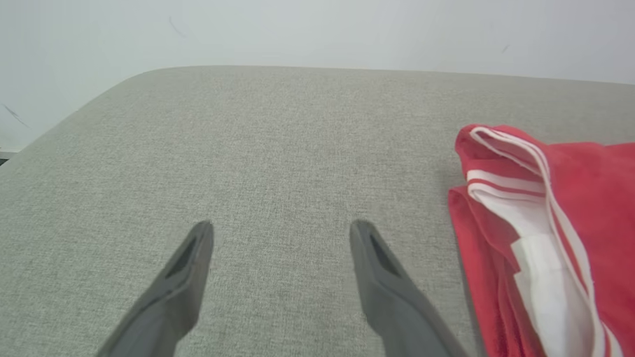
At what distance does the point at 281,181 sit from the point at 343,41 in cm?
48.6

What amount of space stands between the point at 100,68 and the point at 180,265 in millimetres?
778

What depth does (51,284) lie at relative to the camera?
0.175 m

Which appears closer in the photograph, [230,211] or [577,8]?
[230,211]

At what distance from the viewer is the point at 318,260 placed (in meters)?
0.194

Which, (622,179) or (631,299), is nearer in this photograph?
(631,299)

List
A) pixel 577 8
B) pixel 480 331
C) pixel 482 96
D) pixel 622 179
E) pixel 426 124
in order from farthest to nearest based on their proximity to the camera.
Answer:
pixel 577 8
pixel 482 96
pixel 426 124
pixel 622 179
pixel 480 331

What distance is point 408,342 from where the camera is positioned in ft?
0.230

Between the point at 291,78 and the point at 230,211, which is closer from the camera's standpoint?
the point at 230,211

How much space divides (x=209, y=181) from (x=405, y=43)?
0.526m

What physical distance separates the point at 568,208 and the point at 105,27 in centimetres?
77.7

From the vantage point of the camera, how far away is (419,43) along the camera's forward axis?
0.650 m

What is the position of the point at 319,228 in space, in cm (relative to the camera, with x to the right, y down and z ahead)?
(0.2, 3.1, 21.1)

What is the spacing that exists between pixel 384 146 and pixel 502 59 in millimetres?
494

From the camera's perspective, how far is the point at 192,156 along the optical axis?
0.883ft

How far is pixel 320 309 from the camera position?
0.561ft

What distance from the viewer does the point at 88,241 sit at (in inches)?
7.86

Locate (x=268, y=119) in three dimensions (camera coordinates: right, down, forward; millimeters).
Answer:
(-45, -54, 321)

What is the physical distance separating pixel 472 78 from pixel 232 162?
0.326 m

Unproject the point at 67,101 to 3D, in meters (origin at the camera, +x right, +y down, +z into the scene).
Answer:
(-0.556, -0.175, 0.722)

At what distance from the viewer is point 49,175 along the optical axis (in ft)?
0.855

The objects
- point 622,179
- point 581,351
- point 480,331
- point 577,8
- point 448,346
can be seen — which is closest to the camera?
point 448,346

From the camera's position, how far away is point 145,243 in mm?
198
